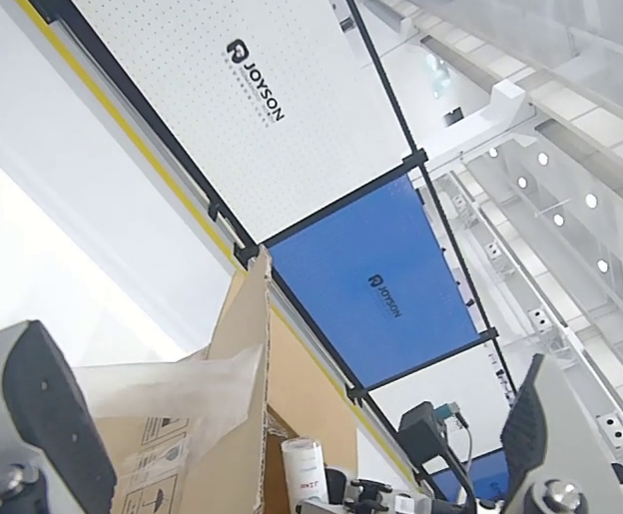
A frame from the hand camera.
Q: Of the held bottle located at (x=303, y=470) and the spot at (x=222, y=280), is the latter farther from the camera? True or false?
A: True.
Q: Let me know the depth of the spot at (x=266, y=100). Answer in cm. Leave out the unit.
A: 243.6
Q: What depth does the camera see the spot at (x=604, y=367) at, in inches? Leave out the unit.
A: 259.5
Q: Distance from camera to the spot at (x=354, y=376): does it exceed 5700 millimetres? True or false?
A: False.
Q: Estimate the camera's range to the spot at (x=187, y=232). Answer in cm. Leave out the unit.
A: 238.5
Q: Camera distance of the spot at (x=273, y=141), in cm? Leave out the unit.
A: 254.0
